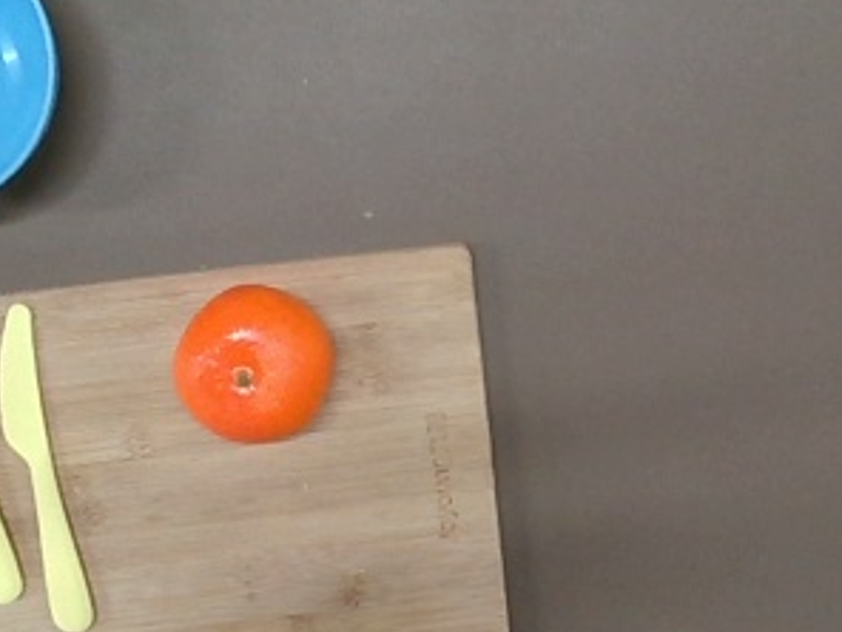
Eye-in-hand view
Viewed in portrait after a clockwise quarter-turn, does the orange at (x=251, y=357) lie toward the bottom or top?
A. top B. bottom

A.

With 12 o'clock as straight ahead, which is closer to the direction of the orange at (x=251, y=357) for a viewer in front of the camera looking back at it: 9 o'clock or 3 o'clock?
A. 9 o'clock B. 3 o'clock

B.

If only a small saucer is free to put one down on, which would fit on it more easily, the cutting board at (x=322, y=565) or the orange at (x=251, y=357)?
A. the orange B. the cutting board

A.

